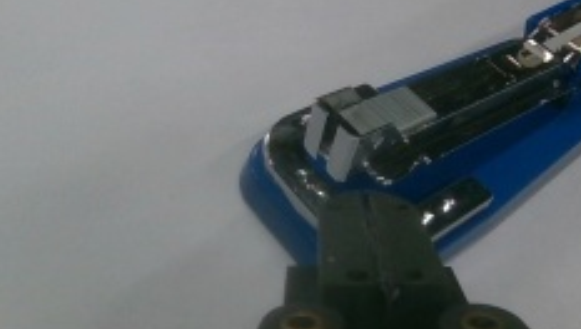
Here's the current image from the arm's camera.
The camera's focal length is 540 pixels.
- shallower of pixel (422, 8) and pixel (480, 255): pixel (480, 255)
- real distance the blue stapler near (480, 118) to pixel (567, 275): 5.2cm
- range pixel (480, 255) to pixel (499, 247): 0.8cm
